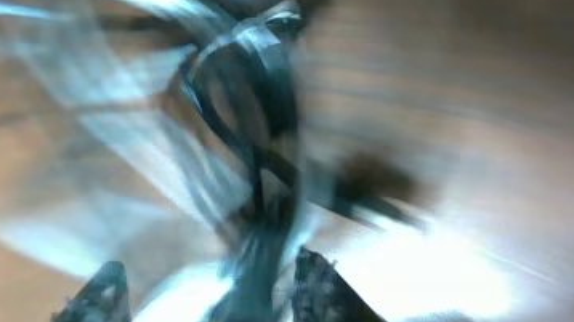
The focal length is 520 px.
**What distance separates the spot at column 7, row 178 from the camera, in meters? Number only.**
0.261

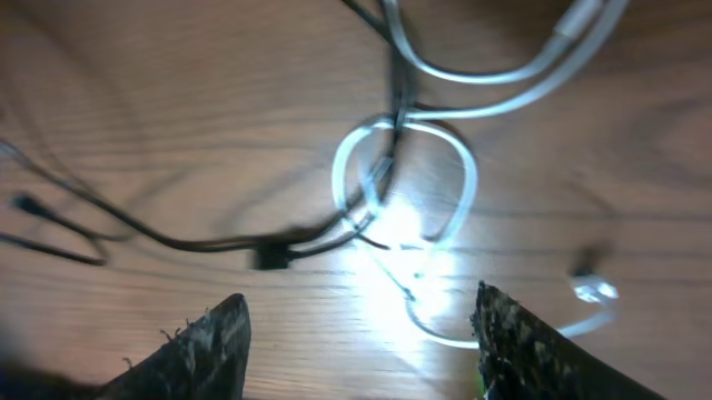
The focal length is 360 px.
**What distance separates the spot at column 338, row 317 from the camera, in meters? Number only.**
0.246

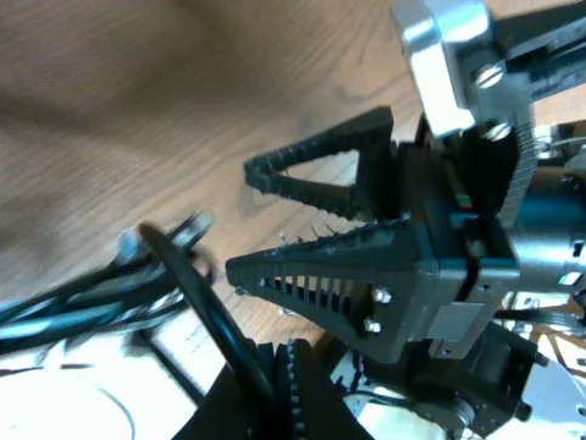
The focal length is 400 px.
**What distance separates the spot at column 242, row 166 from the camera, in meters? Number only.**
0.344

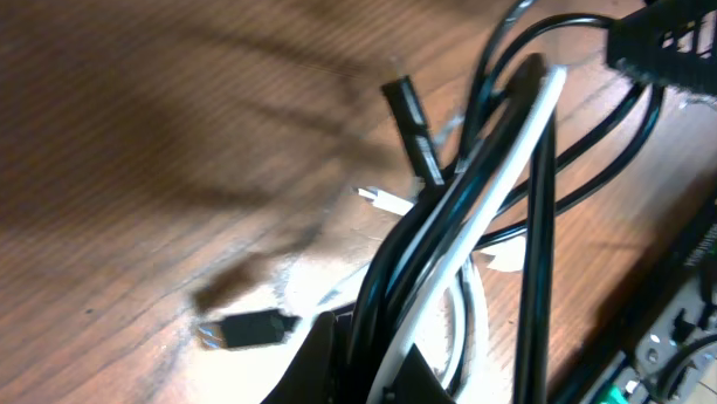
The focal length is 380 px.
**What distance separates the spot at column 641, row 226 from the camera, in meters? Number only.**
0.281

